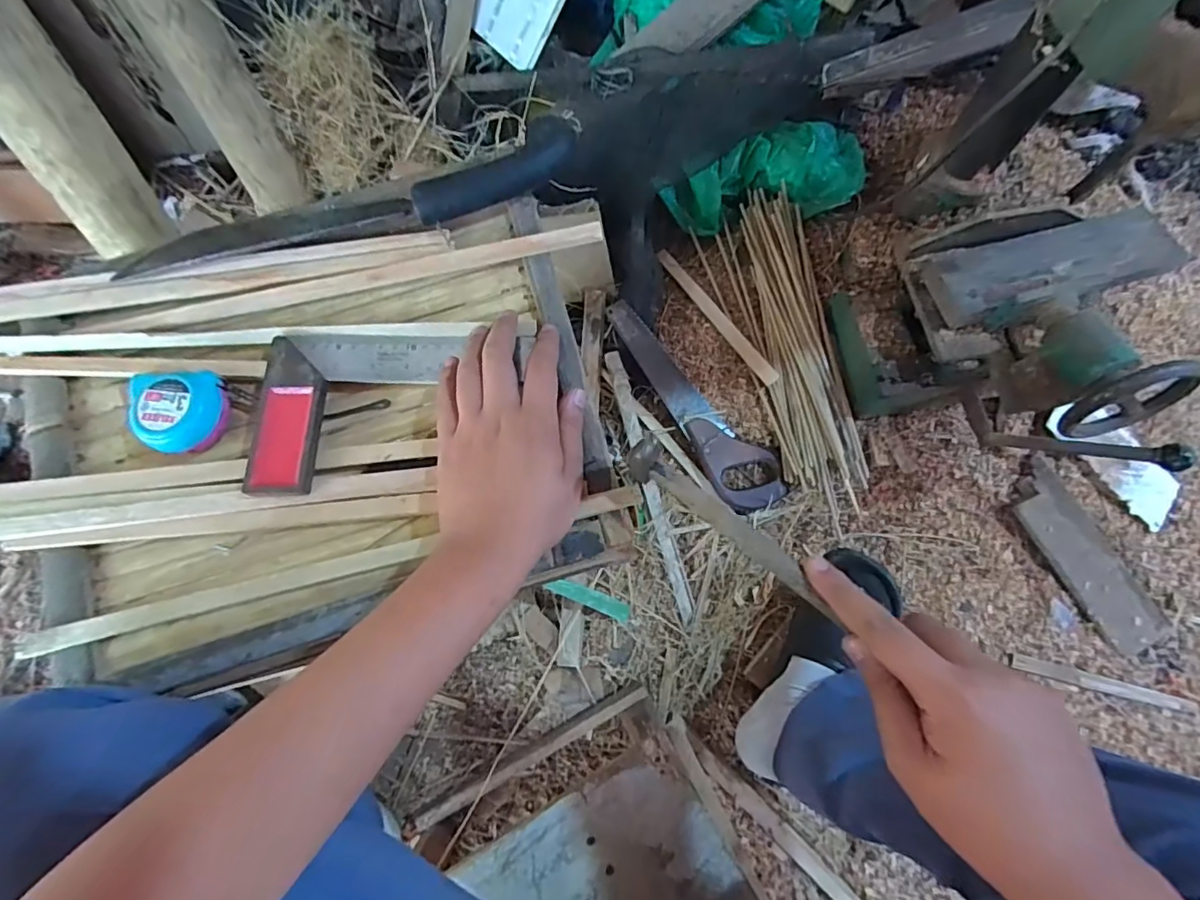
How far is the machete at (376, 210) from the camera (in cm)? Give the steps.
Edge pixels: (115, 277), (576, 129)
Physical size ≈ 37.2 cm
Apparent size = √((576 − 115)² + (277 − 129)²) = 484 px
Focal length ≈ 550 px
Distance = focal length × physical size / apparent size = 550 × 37.2 / 484 = 42.3 cm
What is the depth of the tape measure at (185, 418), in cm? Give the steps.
Edge pixels: (126, 413), (230, 413)
Physical size ≈ 7.3 cm
Apparent size = 230 − 126 = 104 px
Distance = focal length × physical size / apparent size = 550 × 7.3 / 104 = 38.6 cm
